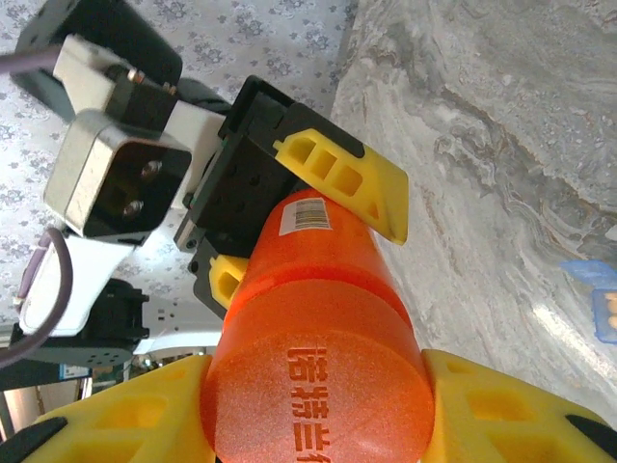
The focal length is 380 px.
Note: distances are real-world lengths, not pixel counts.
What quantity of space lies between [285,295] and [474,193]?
37.2 centimetres

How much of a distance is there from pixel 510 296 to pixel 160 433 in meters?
0.37

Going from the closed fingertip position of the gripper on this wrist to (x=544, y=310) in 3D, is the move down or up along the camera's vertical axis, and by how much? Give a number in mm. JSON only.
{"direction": "down", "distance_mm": 34}

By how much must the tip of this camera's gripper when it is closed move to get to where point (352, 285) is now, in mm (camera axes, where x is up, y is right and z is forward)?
(23, 8, -9)

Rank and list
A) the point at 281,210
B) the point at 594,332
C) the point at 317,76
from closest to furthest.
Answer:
the point at 281,210 < the point at 594,332 < the point at 317,76

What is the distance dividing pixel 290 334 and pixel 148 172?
4.01 inches

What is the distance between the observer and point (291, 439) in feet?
0.25

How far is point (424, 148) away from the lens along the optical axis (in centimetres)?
47.3

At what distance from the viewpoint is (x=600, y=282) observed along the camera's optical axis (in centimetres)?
28.7

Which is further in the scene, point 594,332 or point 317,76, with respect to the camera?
point 317,76

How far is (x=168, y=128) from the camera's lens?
6.57 inches

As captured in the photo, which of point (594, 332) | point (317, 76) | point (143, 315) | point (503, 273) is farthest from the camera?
point (317, 76)

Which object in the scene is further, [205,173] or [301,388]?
[205,173]

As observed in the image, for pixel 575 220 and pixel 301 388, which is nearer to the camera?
pixel 301 388

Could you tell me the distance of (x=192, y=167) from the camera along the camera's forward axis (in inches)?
7.33

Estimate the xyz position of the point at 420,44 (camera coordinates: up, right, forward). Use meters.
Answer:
(0.240, 0.142, 0.479)

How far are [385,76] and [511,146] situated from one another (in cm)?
25.5

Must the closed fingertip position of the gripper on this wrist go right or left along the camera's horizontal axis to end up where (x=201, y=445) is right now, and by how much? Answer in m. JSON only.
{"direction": "left", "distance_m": 0.023}

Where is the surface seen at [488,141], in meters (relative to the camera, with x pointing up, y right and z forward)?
(0.093, 0.184, 0.386)

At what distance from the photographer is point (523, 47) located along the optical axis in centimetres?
35.0

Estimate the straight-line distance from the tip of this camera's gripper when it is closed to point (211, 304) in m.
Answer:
0.10

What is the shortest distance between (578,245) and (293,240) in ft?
0.97

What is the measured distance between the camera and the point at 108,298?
439 mm

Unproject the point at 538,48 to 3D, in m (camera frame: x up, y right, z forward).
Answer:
(0.165, 0.206, 0.336)

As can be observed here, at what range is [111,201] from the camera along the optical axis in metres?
0.14

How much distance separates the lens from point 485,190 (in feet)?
1.28

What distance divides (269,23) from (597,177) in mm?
575
